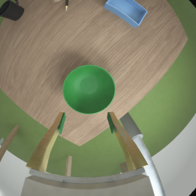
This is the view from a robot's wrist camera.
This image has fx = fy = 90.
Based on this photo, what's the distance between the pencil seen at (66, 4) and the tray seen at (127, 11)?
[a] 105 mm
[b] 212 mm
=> b
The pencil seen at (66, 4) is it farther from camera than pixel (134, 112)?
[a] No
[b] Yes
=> a
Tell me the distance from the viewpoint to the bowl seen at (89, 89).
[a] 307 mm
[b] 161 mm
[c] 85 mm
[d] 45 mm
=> a
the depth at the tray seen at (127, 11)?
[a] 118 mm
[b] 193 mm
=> b
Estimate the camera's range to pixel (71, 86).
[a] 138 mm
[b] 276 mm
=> b
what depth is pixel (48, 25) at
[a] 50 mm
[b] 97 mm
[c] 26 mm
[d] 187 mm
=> d
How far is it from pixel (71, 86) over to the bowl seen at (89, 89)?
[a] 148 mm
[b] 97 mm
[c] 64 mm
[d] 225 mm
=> c
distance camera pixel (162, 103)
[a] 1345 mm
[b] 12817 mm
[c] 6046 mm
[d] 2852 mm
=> a
